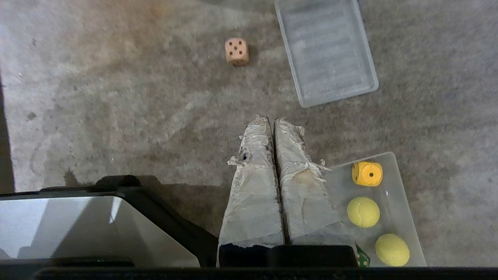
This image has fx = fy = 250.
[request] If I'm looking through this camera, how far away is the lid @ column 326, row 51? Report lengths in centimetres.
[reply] around 58.9 cm
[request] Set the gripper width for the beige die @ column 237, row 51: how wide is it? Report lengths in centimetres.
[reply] around 5.3 cm
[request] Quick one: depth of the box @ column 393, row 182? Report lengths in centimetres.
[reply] around 53.0 cm
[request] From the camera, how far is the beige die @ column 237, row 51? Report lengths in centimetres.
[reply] around 55.9 cm
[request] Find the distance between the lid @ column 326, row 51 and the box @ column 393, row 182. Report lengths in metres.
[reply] around 0.333 m
